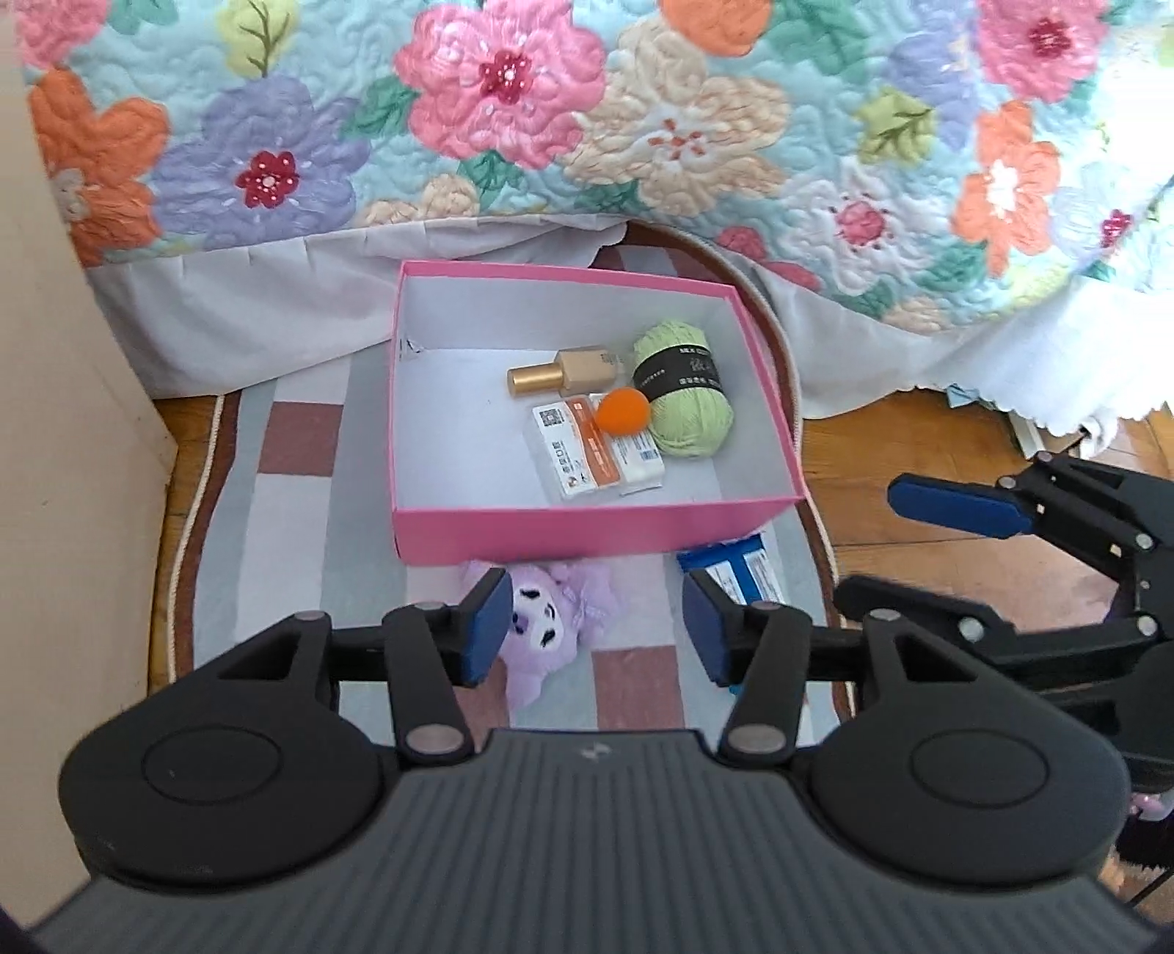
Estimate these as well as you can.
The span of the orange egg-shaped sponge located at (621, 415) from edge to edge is 4.6 centimeters.
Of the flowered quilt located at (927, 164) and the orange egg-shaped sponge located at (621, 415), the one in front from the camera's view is the flowered quilt.
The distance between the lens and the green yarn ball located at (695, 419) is 44.1 centimeters.
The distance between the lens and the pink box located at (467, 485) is 42.9 centimeters.
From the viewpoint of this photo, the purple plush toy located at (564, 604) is 36.8 centimeters away.
